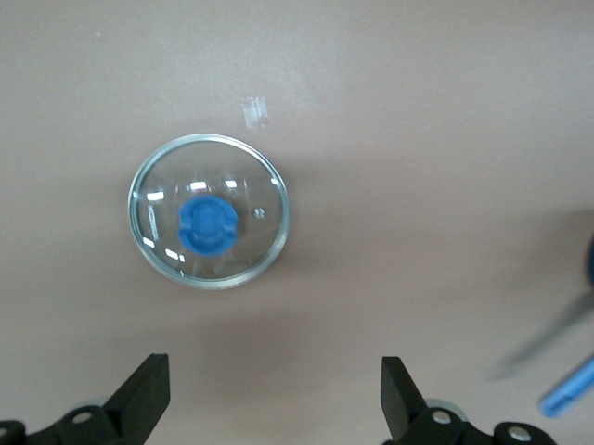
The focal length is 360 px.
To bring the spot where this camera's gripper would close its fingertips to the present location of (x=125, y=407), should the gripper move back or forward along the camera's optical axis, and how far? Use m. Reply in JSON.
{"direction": "back", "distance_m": 0.050}

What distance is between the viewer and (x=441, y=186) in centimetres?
43.2

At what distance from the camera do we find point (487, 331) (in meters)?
0.508

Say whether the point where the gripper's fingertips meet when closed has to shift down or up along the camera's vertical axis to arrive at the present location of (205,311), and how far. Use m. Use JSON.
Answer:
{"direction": "down", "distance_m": 0.041}

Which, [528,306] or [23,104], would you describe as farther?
[528,306]

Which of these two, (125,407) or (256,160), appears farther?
(256,160)

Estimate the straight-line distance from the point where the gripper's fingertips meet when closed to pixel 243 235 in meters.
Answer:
0.262

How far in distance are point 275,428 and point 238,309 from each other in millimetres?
200

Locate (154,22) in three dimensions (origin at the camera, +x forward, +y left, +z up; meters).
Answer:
(0.339, 0.138, 0.194)

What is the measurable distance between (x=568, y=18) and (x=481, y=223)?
9.53 inches

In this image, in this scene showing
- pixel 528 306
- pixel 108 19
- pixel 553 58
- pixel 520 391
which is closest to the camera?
pixel 108 19

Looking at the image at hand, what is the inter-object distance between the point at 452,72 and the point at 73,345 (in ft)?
1.770

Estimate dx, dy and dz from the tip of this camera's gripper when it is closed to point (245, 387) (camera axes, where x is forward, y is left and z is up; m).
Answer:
(0.315, 0.062, -0.153)

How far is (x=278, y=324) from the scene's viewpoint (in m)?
0.458

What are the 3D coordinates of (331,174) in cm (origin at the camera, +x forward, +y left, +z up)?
(40.9, -3.6, 5.9)

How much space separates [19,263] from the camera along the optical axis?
389 millimetres

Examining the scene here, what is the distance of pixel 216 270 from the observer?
423mm

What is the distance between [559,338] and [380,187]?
37.6 centimetres

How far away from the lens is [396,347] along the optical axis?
19.44 inches

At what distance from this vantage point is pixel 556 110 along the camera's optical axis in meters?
0.423

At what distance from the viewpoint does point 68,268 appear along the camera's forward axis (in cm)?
39.8

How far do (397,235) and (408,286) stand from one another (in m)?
0.074

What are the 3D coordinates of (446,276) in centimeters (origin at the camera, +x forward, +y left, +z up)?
(47.1, -19.3, -6.6)

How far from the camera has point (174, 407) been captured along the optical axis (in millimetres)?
474

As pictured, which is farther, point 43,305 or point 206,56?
point 43,305

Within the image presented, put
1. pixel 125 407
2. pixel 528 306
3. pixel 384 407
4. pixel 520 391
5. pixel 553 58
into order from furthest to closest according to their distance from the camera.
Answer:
pixel 520 391
pixel 528 306
pixel 553 58
pixel 384 407
pixel 125 407

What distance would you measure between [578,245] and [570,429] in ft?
1.072
